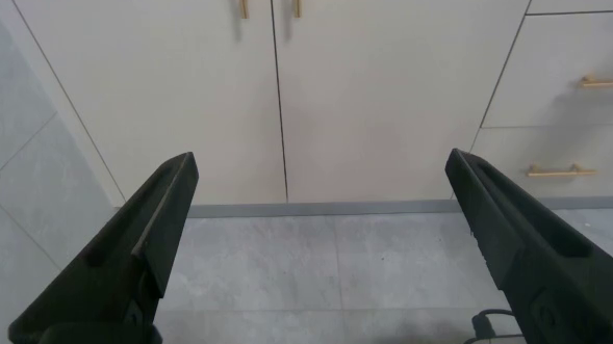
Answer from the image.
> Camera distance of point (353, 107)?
26.3 inches
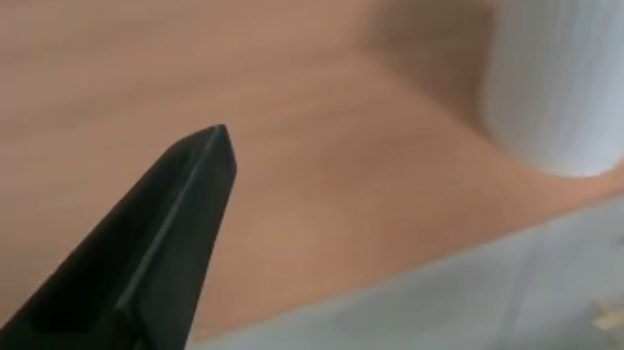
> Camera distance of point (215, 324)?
18.3 inches
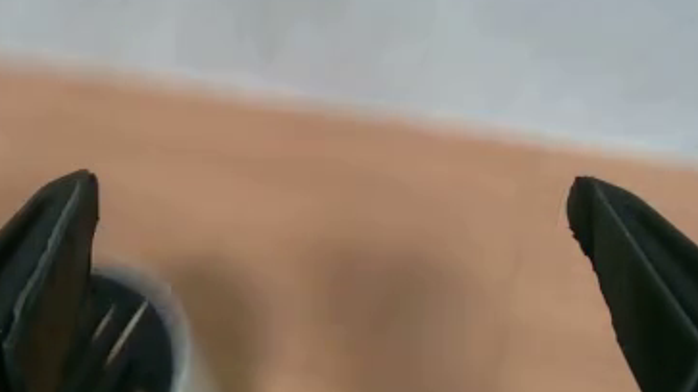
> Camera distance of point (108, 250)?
25.3 inches
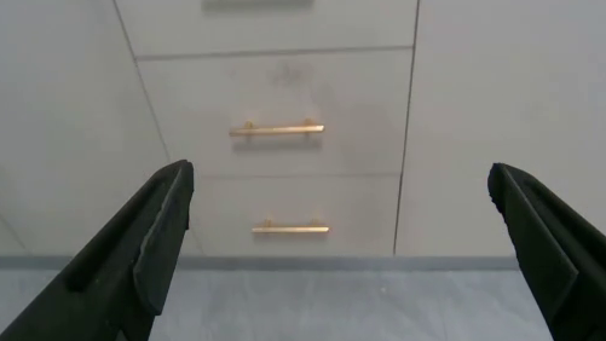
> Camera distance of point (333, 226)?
31.8 inches
